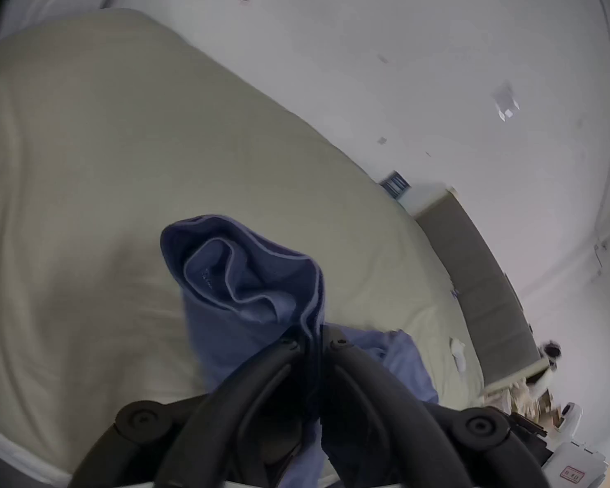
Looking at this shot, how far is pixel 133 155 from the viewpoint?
0.271 meters

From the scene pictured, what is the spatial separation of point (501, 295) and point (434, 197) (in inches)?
32.52

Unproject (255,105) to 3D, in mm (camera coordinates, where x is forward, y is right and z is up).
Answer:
(674, -170, 456)

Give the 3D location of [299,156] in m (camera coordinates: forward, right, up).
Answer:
(0.670, -0.017, 0.262)

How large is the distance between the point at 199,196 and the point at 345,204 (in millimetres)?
472

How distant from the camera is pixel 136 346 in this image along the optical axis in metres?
0.177

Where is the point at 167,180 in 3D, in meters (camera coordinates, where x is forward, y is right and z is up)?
(0.299, -0.204, 0.091)

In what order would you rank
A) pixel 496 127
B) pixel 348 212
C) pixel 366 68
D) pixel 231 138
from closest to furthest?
1. pixel 231 138
2. pixel 348 212
3. pixel 366 68
4. pixel 496 127

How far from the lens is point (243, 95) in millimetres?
649

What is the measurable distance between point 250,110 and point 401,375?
2.490 feet

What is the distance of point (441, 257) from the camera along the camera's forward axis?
1167 mm

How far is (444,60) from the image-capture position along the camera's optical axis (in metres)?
0.745

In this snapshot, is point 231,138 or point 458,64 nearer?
point 231,138

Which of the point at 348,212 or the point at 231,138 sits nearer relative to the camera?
the point at 231,138

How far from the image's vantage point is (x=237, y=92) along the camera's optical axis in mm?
639

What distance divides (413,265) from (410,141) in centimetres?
71.3

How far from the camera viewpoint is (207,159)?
383 millimetres

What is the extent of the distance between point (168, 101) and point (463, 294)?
53.60 inches

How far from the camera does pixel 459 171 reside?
1256 millimetres

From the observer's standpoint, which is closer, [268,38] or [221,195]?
[221,195]

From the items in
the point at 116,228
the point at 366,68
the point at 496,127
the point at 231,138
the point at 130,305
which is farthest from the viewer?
the point at 496,127

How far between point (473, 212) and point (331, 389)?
2.034m

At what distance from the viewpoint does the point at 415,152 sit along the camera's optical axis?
3.809ft
